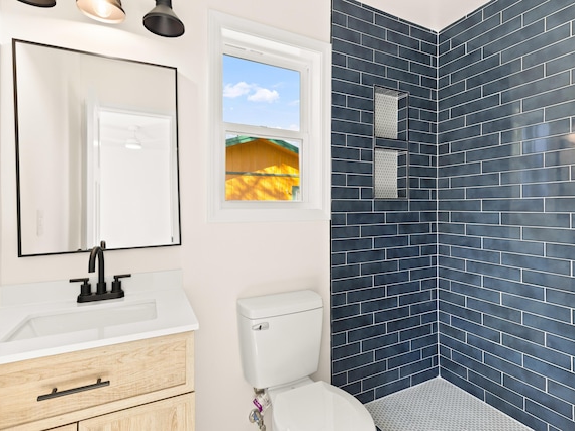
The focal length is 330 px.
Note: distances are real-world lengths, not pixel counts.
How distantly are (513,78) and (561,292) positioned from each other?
1235 mm

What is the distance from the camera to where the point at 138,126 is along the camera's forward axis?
1.50 m

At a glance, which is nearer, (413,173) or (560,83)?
(560,83)

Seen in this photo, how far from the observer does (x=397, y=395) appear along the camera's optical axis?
2241 mm

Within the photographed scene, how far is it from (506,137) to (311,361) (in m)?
1.73

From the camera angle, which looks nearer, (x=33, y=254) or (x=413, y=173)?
(x=33, y=254)

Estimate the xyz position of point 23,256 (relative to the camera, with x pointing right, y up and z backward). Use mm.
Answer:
(-1066, -167, -1302)

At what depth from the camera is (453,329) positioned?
236 cm

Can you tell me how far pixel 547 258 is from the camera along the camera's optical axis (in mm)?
1817

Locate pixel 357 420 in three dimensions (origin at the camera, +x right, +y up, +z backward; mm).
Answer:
(278, -820, -1315)

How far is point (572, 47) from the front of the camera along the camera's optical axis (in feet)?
5.57

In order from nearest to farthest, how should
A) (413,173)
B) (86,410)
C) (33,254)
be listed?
(86,410), (33,254), (413,173)

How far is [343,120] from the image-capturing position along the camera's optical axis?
2.03 m

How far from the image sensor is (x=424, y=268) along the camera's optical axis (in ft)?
7.85

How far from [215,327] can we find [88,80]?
1.29 m

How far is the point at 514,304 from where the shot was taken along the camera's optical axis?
197cm

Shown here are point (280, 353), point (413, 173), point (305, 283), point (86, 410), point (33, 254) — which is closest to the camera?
point (86, 410)

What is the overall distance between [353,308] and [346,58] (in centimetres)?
157

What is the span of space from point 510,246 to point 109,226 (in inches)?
86.8

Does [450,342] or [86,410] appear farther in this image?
[450,342]

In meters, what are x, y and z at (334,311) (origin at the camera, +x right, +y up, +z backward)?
(0.29, -0.59, -2.02)

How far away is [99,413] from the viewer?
3.34 feet

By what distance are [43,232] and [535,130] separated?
8.21 ft
